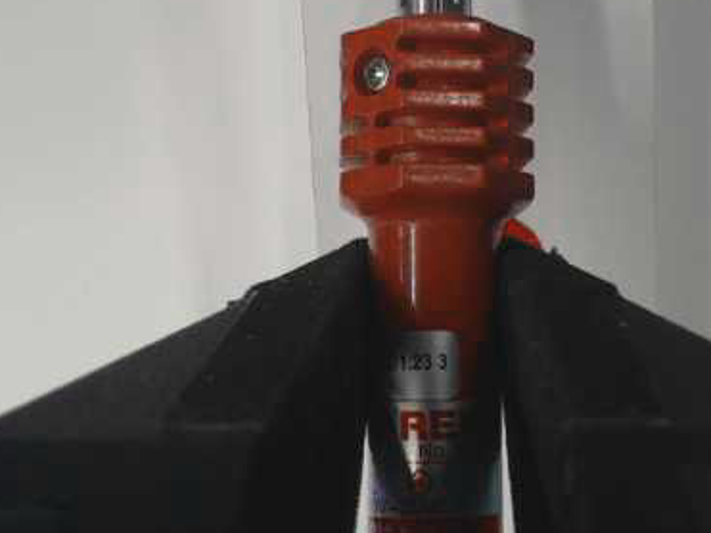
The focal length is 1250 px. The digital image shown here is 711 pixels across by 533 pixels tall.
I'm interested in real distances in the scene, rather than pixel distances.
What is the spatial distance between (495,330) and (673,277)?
0.075m

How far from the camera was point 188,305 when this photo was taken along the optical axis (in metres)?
0.218

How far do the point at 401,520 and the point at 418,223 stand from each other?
0.113ft

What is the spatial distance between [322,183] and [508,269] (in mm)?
66

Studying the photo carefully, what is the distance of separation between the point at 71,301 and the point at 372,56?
0.089m

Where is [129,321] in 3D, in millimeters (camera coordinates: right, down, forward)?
(-39, 9, 219)

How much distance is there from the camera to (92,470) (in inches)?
3.12

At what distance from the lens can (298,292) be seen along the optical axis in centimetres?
12.5

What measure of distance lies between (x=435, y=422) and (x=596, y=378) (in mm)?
52

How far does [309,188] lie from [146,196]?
0.091 feet

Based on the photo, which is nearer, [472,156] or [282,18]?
[472,156]

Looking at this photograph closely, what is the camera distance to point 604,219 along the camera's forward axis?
0.197 m

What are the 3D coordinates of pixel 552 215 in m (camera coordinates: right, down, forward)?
(0.031, -0.008, 0.197)

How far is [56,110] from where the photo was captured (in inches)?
8.37

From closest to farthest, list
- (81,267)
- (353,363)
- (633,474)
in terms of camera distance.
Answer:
1. (633,474)
2. (353,363)
3. (81,267)

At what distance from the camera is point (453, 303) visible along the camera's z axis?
14.6 cm

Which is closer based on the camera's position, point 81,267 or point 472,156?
point 472,156

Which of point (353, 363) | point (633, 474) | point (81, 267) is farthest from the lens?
point (81, 267)

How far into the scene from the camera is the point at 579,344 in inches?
4.10

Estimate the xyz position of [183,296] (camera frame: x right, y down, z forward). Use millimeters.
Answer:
(-30, 5, 217)

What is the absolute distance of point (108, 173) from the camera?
0.214 metres

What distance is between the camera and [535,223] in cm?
19.8

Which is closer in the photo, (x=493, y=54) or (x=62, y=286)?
(x=493, y=54)
